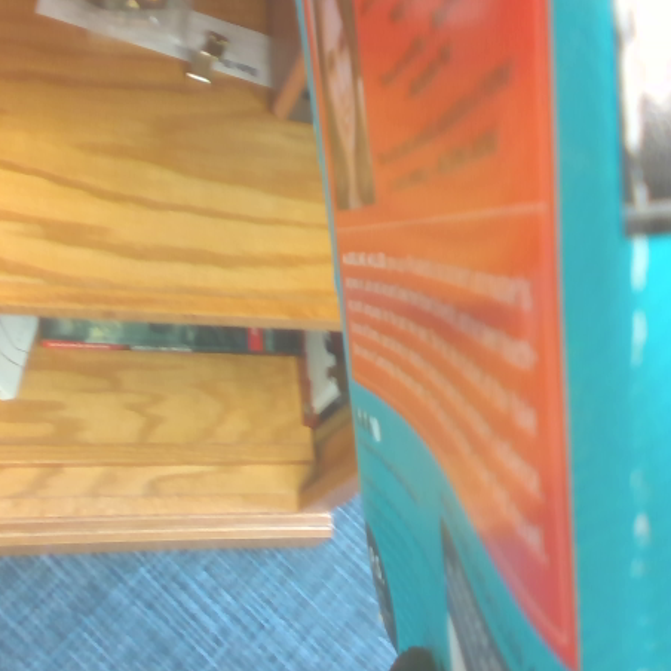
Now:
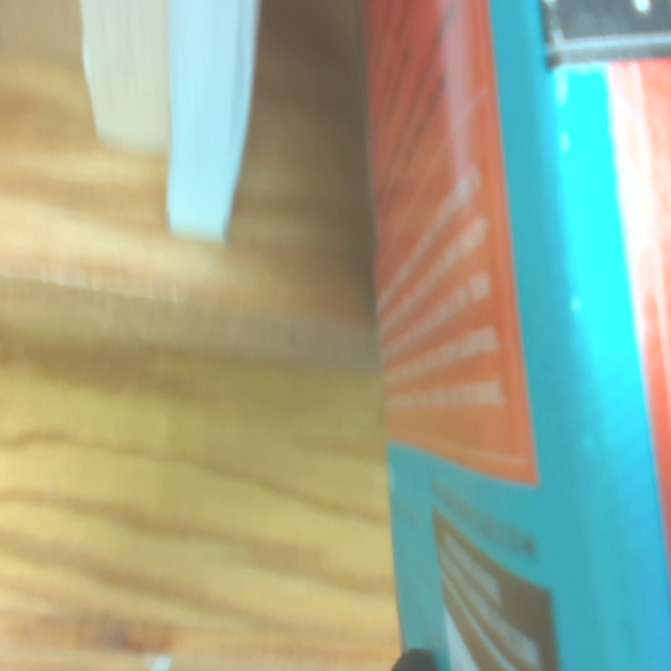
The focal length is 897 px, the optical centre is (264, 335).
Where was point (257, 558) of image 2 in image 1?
[48, 233]
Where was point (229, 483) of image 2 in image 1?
[20, 175]
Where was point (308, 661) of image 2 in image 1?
[93, 307]
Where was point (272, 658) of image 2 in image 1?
[63, 305]
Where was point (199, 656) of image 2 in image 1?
[0, 304]
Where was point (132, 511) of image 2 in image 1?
out of view
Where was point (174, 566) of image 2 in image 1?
out of view
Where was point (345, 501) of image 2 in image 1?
[123, 191]
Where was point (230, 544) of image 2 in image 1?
[24, 222]
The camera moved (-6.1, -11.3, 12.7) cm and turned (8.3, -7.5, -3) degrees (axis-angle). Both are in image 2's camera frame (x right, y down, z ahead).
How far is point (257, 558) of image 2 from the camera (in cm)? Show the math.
Match in image 1: (48, 233)
Lens distortion: small
With the camera's turn undone = (48, 233) rotated by (-8.3, 7.5, 3) degrees = (172, 357)
Disparity in y = 357 - 558 = -201 px
Pixels from centre = 357 - 335 = 22 px
Depth = (focal length * move down - pixels from centre * move ahead) / disparity = (897 * (-11.3) - 22 * 12.7) / (-201) = (-10136.1 - 279.4) / (-201) = -10415.5 / (-201) = 51.8 cm
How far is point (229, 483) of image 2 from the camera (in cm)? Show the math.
Match in image 1: (20, 175)
Lens distortion: small
With the camera's turn undone = (20, 175) rotated by (-8.3, 7.5, 3) degrees = (150, 300)
Disparity in y = 300 - 483 = -183 px
Pixels from centre = 300 - 335 = -35 px
Depth = (focal length * move down - pixels from centre * move ahead) / disparity = (897 * (-11.3) - (-35) * 12.7) / (-183) = (-10136.1 - (-444.5)) / (-183) = -9691.6 / (-183) = 53.0 cm
